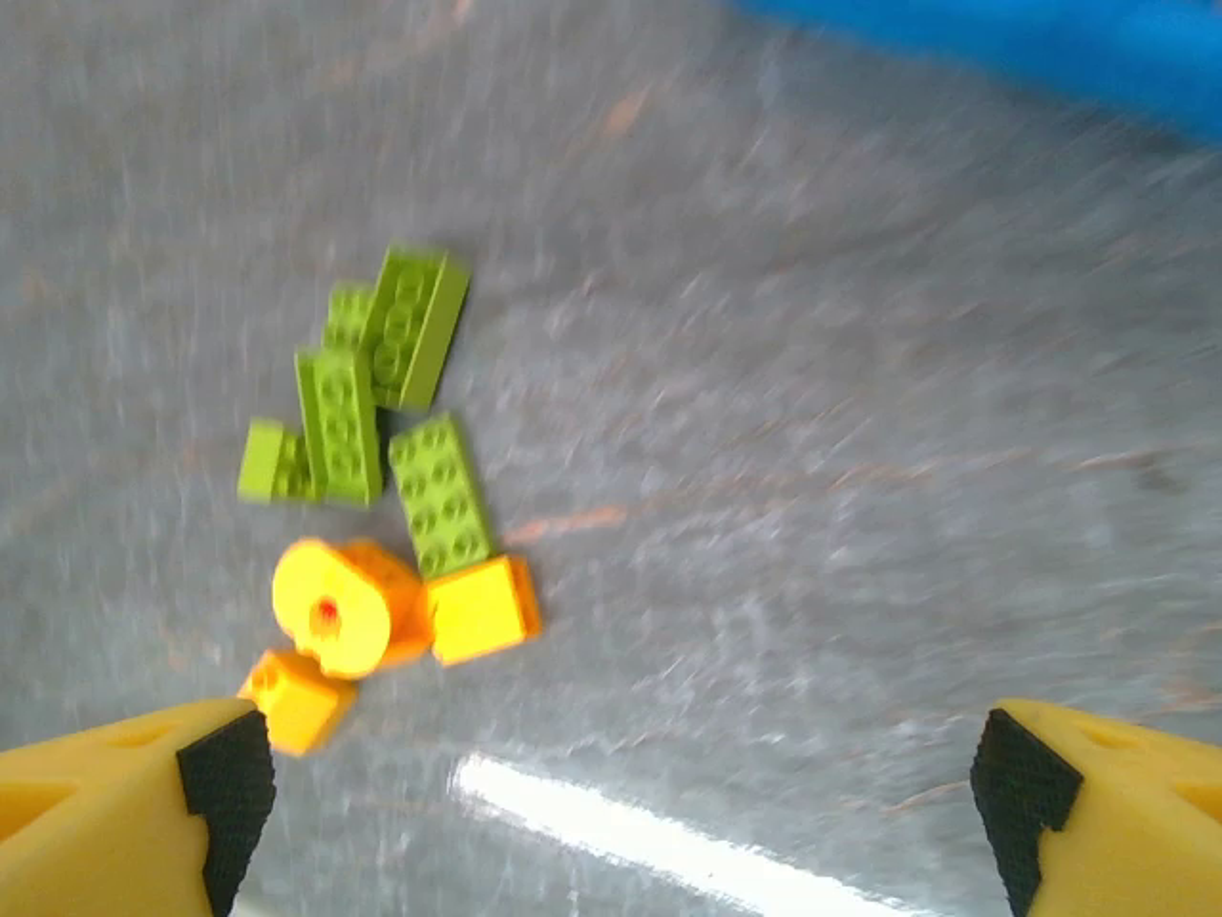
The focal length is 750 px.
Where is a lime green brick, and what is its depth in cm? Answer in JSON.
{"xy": [430, 459], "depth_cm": 31.1}
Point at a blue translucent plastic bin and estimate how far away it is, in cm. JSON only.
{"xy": [1138, 56], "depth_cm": 20.2}
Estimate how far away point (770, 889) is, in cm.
25.0
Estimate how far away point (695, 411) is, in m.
0.28
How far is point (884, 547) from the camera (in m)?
0.25
